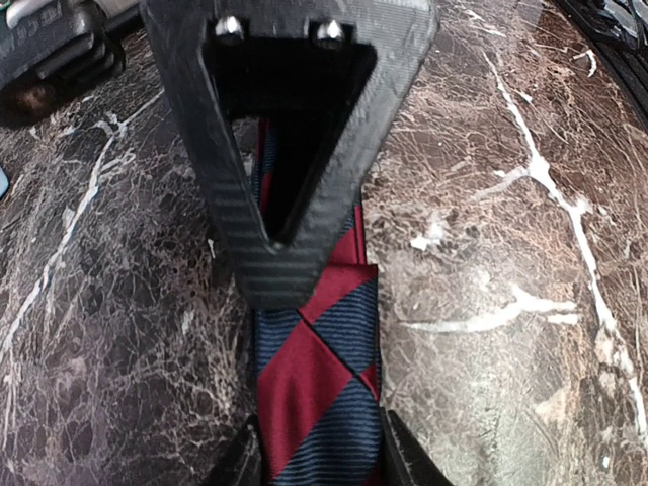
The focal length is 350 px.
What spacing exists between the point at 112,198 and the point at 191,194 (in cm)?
4.3

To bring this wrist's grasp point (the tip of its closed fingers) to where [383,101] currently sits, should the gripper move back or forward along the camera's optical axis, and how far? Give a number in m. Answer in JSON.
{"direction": "back", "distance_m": 0.023}

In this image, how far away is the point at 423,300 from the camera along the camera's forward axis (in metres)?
0.114

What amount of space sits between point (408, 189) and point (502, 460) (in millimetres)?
107

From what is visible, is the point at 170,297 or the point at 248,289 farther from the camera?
the point at 170,297

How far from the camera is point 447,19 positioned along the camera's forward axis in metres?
0.205

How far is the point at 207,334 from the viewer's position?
113 millimetres

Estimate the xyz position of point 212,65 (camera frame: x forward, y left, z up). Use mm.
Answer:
(68, 23, 40)

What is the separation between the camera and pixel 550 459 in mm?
84

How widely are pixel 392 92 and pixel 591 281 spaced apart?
11.6 centimetres

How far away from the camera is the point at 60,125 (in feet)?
0.584

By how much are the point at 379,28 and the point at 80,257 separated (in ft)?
0.476

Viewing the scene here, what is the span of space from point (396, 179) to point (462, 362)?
0.248 ft

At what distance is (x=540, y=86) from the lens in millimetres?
167

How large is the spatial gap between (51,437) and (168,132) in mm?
152

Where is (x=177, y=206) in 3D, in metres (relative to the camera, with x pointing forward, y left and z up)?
(0.138, 0.058, 0.016)

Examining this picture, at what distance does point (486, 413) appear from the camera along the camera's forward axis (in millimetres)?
94

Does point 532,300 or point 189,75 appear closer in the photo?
point 189,75

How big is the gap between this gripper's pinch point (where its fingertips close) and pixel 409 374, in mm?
32

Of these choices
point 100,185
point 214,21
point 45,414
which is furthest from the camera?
point 100,185

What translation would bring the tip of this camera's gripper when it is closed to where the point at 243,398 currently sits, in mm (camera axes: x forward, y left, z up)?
(10, 25, 5)

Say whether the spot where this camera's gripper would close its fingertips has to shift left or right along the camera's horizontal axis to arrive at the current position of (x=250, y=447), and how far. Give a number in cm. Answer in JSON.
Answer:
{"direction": "left", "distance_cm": 1.8}

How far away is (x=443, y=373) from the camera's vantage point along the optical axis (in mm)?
102

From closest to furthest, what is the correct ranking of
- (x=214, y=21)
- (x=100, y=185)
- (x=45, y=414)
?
(x=214, y=21)
(x=45, y=414)
(x=100, y=185)

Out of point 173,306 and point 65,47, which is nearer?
point 65,47

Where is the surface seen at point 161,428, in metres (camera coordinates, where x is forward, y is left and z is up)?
(0.098, 0.052, -0.062)

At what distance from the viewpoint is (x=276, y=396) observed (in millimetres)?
80
